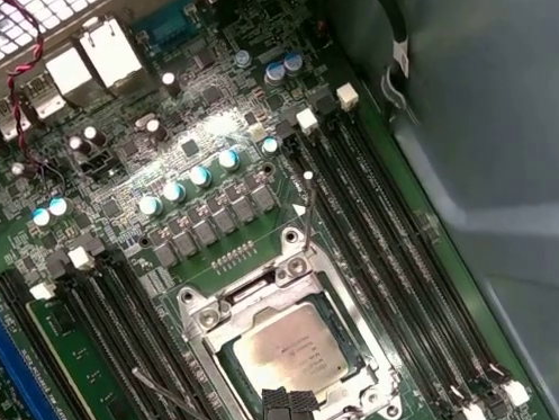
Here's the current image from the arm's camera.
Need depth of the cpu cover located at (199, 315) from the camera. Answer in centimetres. Approx. 19.9 cm
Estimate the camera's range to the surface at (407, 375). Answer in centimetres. Approx. 20.6 cm
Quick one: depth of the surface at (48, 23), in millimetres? Approx. 167 mm
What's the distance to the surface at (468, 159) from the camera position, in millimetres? Approx. 172 mm
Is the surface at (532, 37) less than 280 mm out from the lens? Yes
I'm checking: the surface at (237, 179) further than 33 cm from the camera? No
